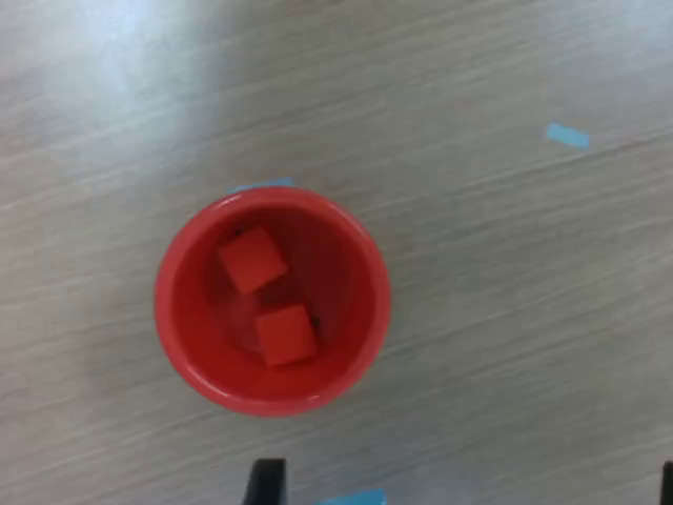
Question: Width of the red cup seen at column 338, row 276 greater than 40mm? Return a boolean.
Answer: true

